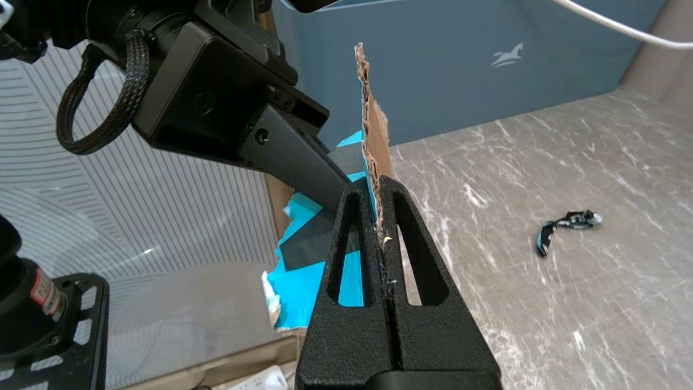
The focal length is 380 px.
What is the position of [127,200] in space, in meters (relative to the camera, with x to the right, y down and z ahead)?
(-0.380, 0.009, 0.648)

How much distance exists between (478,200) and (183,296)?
28.08 inches

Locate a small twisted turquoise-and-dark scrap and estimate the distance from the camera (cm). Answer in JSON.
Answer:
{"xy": [567, 224], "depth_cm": 37.8}

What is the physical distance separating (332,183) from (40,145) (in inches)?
23.62

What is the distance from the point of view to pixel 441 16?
397 mm

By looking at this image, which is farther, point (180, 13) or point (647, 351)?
point (647, 351)

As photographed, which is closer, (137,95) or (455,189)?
(137,95)

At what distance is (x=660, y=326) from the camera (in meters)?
0.299

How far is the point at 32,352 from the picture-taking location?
1.250ft

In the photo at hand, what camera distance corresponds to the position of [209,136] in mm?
166

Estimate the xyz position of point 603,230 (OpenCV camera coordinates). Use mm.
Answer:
(257, 35, 378)

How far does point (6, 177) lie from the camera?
56.2 centimetres

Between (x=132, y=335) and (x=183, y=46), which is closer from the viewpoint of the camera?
(x=183, y=46)

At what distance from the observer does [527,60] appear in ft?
1.595

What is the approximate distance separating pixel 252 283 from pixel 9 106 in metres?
0.566

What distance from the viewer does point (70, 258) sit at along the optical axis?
2.258 ft

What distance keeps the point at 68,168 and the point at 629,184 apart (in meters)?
0.768

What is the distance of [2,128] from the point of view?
1.724 feet
